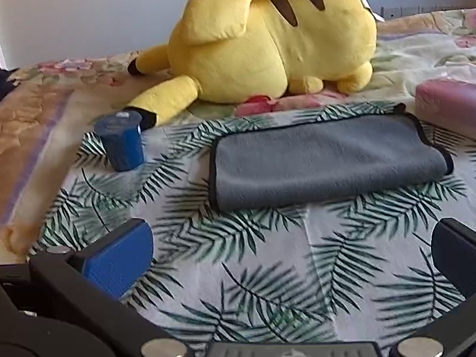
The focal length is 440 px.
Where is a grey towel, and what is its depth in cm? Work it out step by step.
Position in the image: (321, 158)
Endpoints: (209, 177), (443, 146)
Span in pixels = sqrt((443 - 209)^2 + (177 - 146)^2) = 236 px
Actual span: about 29.1 cm
Depth = focal length * actual span / span in pixels = 440 * 29.1 / 236 = 54.3 cm
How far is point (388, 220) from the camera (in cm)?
45.5
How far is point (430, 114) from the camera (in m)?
0.625
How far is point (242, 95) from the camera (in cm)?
74.8
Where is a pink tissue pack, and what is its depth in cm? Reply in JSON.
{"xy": [466, 112], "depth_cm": 58.0}
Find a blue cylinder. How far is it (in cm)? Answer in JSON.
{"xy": [123, 141], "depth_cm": 54.1}
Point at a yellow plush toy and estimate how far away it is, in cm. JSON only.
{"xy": [274, 45], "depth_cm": 75.4}
